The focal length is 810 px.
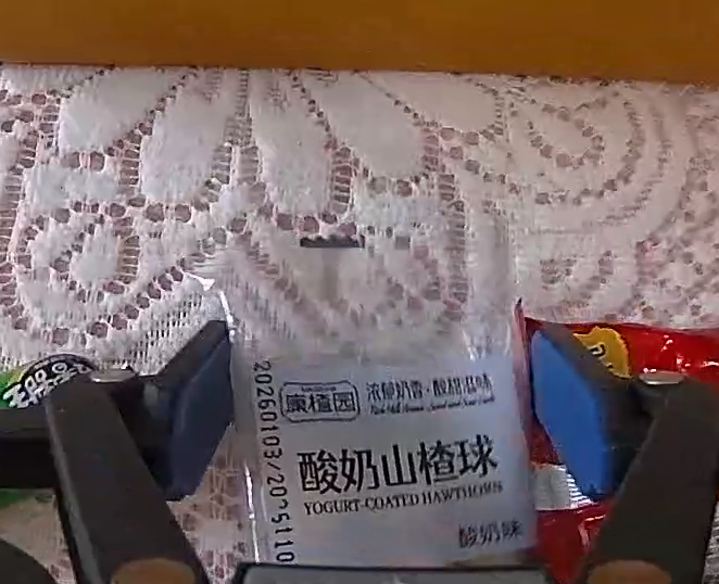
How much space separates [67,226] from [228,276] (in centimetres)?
3.7

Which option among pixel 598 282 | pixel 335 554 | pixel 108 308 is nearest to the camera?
pixel 335 554

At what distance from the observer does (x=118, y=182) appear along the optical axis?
0.570ft

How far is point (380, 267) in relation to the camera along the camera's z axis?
7.03 inches

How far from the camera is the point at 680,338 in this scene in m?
0.175

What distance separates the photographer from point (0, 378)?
0.495 ft

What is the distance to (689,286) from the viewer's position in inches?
7.63

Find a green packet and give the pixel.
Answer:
[33, 382]

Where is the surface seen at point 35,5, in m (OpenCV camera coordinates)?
(-0.075, -0.062, 0.165)

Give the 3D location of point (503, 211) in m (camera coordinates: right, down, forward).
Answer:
(0.034, -0.019, 0.191)

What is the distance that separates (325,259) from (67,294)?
56 mm

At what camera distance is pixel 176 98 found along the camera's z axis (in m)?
0.187

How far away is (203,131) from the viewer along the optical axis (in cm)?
18.3

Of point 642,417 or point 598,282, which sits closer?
point 642,417

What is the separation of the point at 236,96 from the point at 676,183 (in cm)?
11.8

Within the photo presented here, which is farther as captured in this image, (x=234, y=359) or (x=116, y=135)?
(x=116, y=135)

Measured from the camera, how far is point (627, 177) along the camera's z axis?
20.3 centimetres

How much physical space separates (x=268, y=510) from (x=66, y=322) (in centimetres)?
6.1
